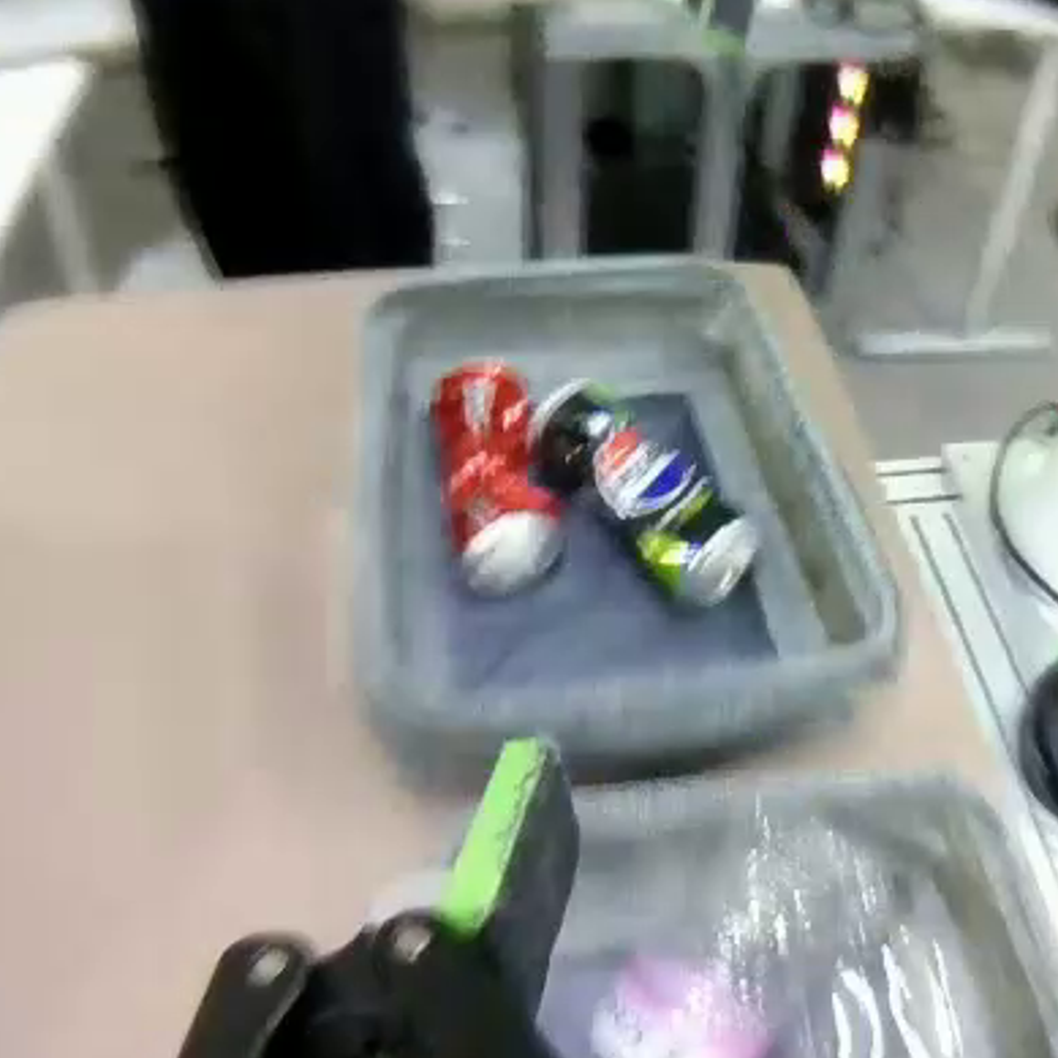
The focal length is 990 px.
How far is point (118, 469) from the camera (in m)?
0.522
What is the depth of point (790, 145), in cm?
209.9
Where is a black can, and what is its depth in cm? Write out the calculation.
Location: (692, 539)
Opposite edges: (542, 402), (741, 580)
Span in the image = sqrt((741 - 542)^2 + (580 - 402)^2) = 267 px
Physical span: about 13.9 cm
Distance = focal length * physical span / span in the image = 990 * 13.9 / 267 = 51.5 cm
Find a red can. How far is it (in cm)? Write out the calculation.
Location: (504, 518)
Opposite edges: (495, 455), (517, 589)
Span in the image = sqrt((517 - 495)^2 + (589 - 455)^2) = 136 px
Physical span: about 6.9 cm
Distance = focal length * physical span / span in the image = 990 * 6.9 / 136 = 50.2 cm
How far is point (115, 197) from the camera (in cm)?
218.5
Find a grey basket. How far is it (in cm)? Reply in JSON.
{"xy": [678, 689], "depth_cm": 37.8}
